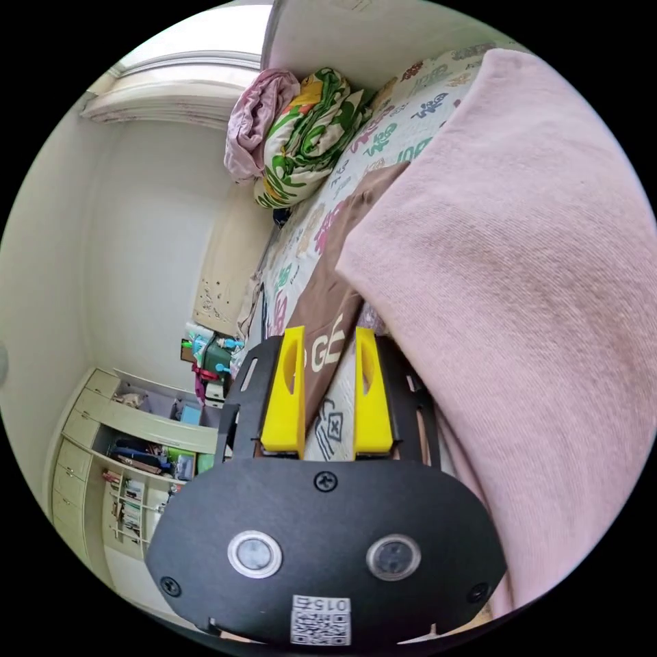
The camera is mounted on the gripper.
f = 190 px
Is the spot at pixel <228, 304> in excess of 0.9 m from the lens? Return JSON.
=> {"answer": true}
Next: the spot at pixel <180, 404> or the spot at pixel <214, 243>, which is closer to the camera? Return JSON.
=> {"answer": "spot at pixel <214, 243>"}
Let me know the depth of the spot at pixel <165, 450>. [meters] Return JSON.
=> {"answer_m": 2.01}
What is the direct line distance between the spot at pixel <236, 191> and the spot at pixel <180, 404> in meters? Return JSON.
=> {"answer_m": 3.45}
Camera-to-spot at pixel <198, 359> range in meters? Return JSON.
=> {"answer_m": 2.22}
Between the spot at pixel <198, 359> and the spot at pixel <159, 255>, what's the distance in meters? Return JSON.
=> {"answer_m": 1.46}
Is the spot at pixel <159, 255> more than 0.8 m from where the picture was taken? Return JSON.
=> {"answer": true}
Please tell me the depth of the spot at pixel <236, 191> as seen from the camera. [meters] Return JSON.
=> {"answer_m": 1.75}
